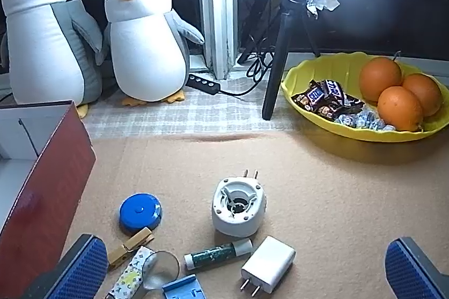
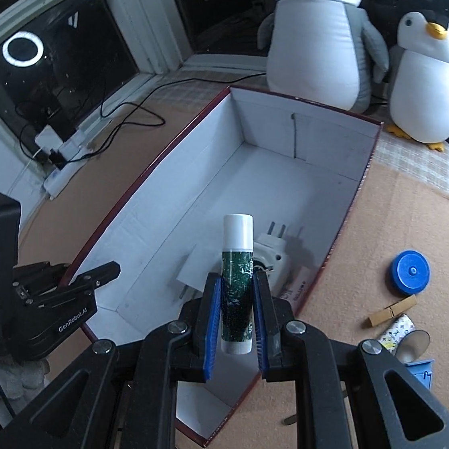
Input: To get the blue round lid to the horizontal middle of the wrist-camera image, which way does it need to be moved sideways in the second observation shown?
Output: Left
